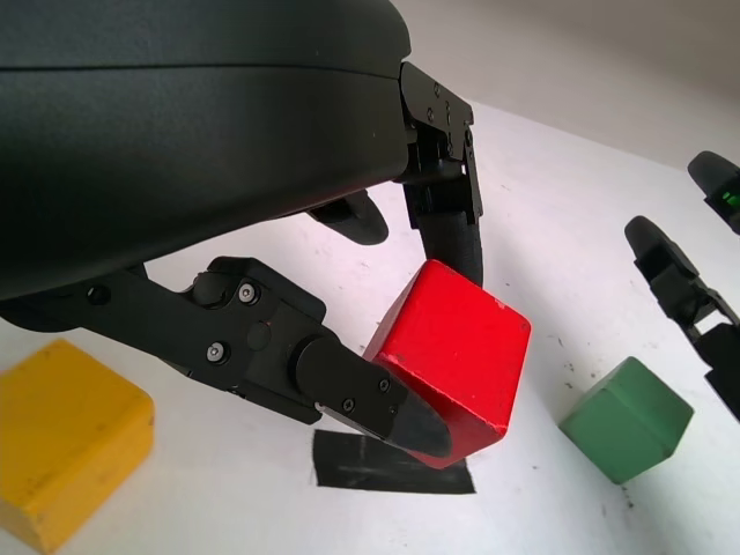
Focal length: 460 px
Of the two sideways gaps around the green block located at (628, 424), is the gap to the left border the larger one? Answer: yes
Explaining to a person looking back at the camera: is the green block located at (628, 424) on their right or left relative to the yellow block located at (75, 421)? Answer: left
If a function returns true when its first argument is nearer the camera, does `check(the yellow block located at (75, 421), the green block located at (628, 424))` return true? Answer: yes
